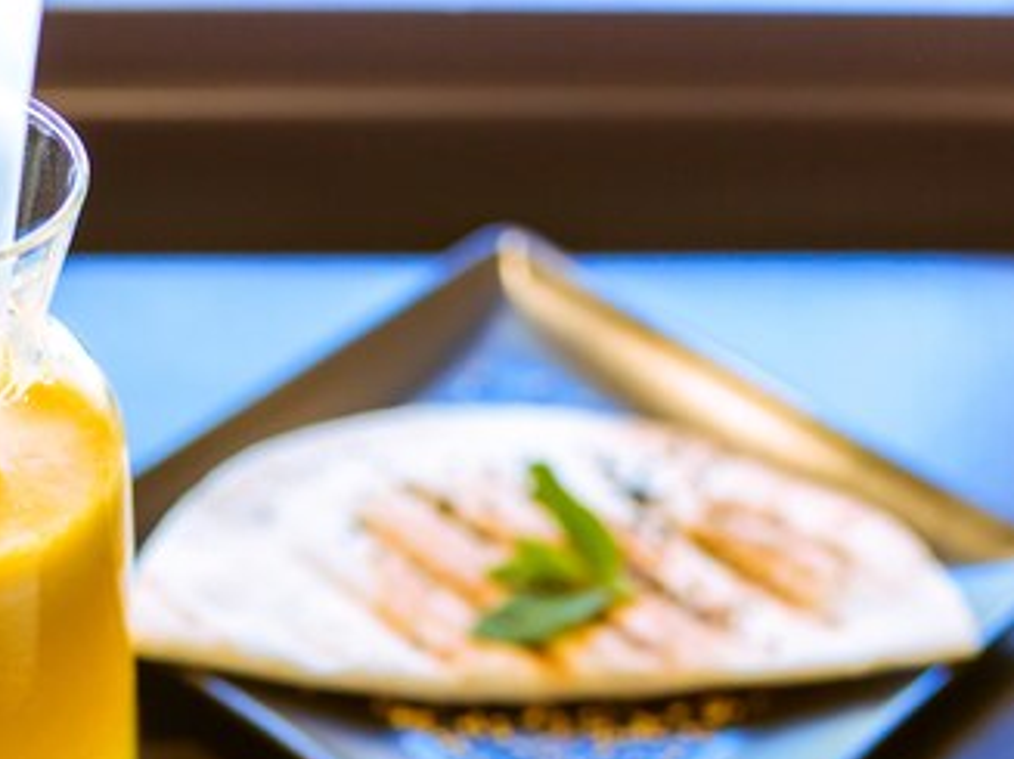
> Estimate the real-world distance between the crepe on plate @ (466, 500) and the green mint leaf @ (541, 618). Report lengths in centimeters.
About 5.0 centimetres apart.
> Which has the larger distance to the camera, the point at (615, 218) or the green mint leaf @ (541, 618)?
My answer is the point at (615, 218).
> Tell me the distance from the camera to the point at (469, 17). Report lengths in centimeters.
Depth: 84.7 centimetres.
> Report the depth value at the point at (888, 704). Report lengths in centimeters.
71.9 centimetres or so.
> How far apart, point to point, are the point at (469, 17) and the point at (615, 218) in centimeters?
Roughly 6.3 centimetres.
